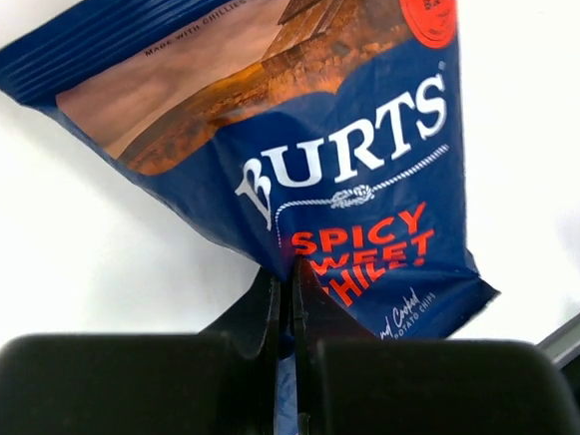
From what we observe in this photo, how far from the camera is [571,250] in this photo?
9.08 inches

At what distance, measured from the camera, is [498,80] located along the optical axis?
0.612 ft

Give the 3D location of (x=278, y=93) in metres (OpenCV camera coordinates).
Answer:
(-0.003, -0.030, 0.094)

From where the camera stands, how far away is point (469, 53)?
0.18 metres

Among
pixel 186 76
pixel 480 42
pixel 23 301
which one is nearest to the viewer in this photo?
pixel 186 76

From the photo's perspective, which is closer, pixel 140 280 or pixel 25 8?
pixel 25 8

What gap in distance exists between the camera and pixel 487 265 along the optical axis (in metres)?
0.21

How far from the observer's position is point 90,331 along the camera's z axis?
0.15m

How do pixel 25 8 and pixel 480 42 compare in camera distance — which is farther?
pixel 480 42

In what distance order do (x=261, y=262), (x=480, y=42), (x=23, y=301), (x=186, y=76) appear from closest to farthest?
(x=186, y=76) → (x=261, y=262) → (x=23, y=301) → (x=480, y=42)

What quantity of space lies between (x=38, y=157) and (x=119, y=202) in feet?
0.10

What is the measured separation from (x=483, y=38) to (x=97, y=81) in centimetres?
16.9

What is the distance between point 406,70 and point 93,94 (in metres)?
0.08

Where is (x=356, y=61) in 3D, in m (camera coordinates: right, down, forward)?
(0.017, -0.040, 0.099)

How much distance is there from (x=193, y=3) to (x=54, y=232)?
3.83 inches

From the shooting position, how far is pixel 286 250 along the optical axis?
11.9 centimetres

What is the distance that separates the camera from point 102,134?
0.10 meters

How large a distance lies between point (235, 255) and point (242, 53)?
0.298 ft

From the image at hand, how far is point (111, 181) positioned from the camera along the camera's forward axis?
142 millimetres

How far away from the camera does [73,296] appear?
0.480 feet

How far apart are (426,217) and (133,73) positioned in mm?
102

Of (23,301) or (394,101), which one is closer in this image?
(394,101)

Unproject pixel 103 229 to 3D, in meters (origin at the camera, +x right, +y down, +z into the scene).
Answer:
(-0.069, 0.005, 0.145)
